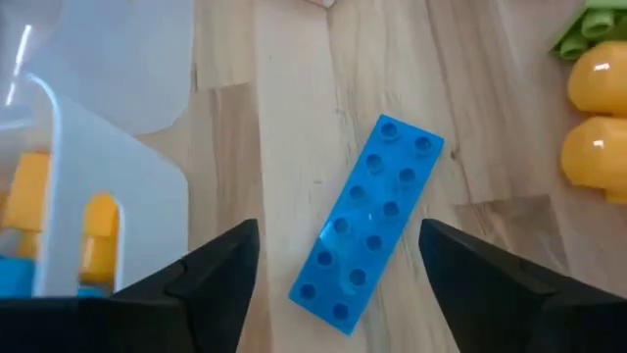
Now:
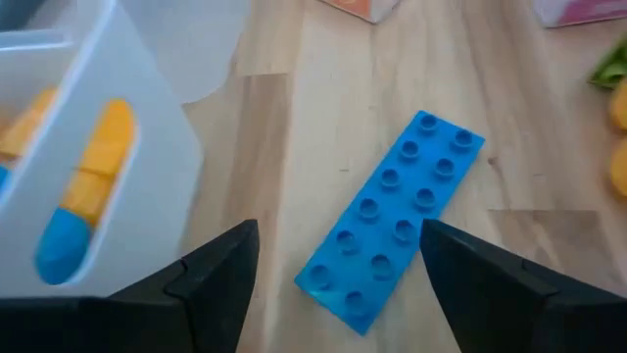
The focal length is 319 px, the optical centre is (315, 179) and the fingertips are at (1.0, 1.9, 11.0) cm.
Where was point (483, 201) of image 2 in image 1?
[446, 197]
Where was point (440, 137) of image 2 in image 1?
[402, 143]
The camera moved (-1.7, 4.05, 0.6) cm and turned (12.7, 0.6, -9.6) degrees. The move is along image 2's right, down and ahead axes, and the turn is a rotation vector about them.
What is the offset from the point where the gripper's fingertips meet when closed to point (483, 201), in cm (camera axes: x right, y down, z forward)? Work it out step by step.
Same point in image 1: (446, 197)
Lens distortion: small
With the camera's turn undone = (446, 197) rotated by (-12.7, -0.6, 9.6) degrees = (437, 292)
Disparity in y = 292 − 201 = 91 px
Pixels from centre = 292 − 179 = 113 px
Depth = (focal length × move down − pixels from centre × move ahead) ÷ disparity = (319 × 4.05 − 113 × 0.6) ÷ 91 = (1291.95 − 67.8) ÷ 91 = 1224.15 ÷ 91 = 13.5 cm
Right of the camera = (x − centre x) × depth ÷ focal length = (483 − 315) × 13.5 ÷ 319 = 7.1 cm
Down from the camera = (y − centre y) × depth ÷ focal length = (201 − 179) × 13.5 ÷ 319 = 0.9 cm
From the fingertips = (right, down, depth) − fingertips = (7.1, 0.9, 13.5) − (1.0, 1.9, 11.0) = (6.1, -1.0, 2.5) cm
Is that point where the fingertips would close? no
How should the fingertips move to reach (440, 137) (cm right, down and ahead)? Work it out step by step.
Same point in image 1: (402, 143)
Lens distortion: small
With the camera's turn undone = (402, 143) rotated by (-12.7, -0.6, 9.6) degrees = (398, 228)
Disparity in y = 228 − 137 = 91 px
Pixels from centre = 228 − 179 = 49 px
Depth = (focal length × move down − pixels from centre × move ahead) ÷ disparity = (319 × 4.05 − 49 × 0.6) ÷ 91 = (1291.95 − 29.4) ÷ 91 = 1262.55 ÷ 91 = 13.9 cm
Right of the camera = (x − centre x) × depth ÷ focal length = (440 − 315) × 13.9 ÷ 319 = 5.4 cm
Down from the camera = (y − centre y) × depth ÷ focal length = (137 − 179) × 13.9 ÷ 319 = -1.8 cm
From the fingertips = (right, down, depth) − fingertips = (5.4, -1.8, 13.9) − (1.0, 1.9, 11.0) = (4.4, -3.7, 2.9) cm
Is that point where the fingertips would close? no
